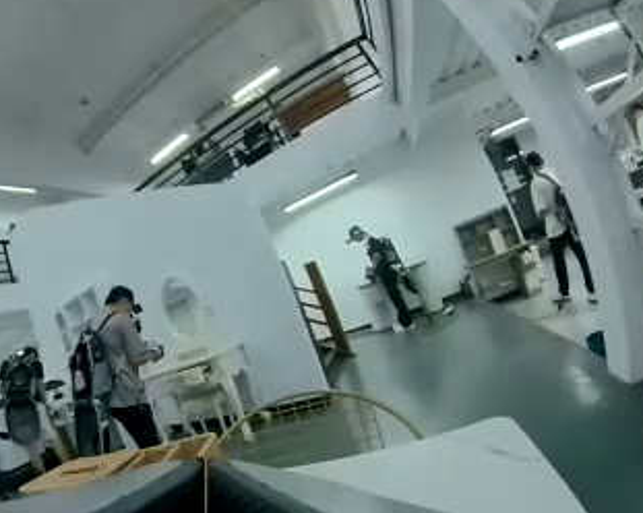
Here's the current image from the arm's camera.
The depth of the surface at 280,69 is 284.3 in.
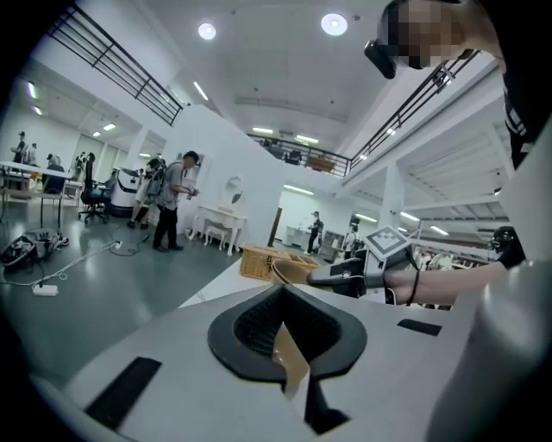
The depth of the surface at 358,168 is 117.3 in.
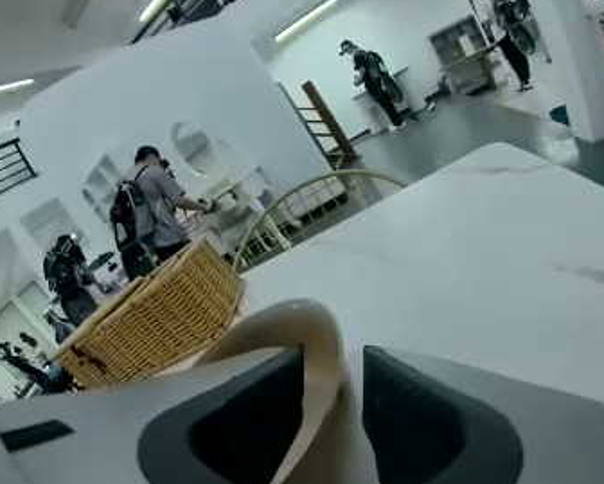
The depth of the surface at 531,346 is 4.1 in.
